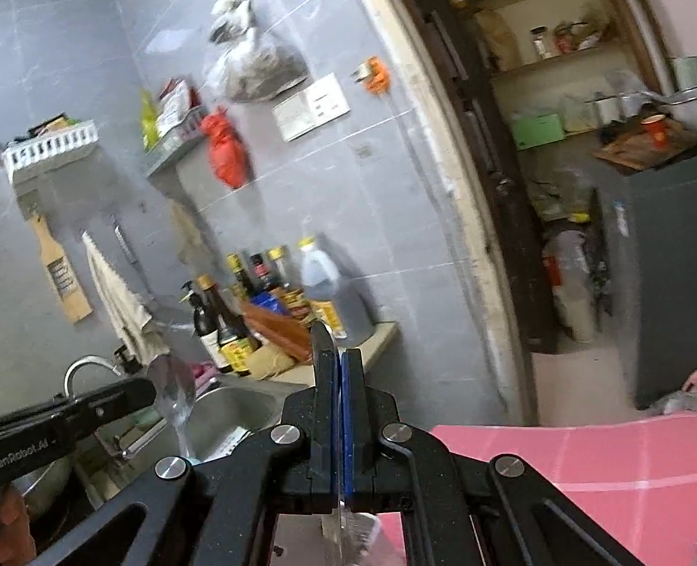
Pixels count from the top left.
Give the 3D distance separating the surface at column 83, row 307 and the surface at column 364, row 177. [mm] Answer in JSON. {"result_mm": 734}
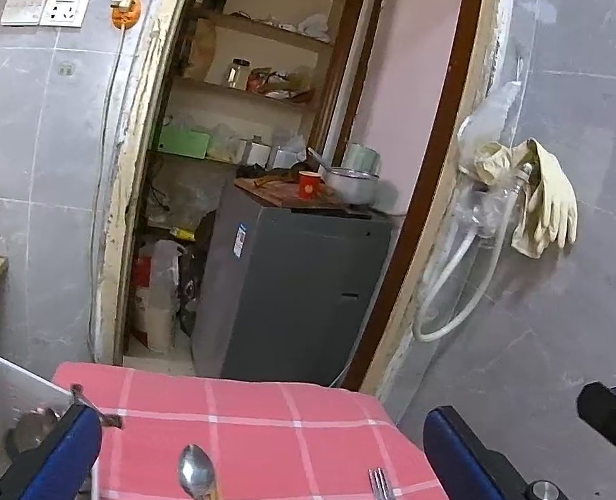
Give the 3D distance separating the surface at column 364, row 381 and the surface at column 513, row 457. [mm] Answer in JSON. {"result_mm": 483}
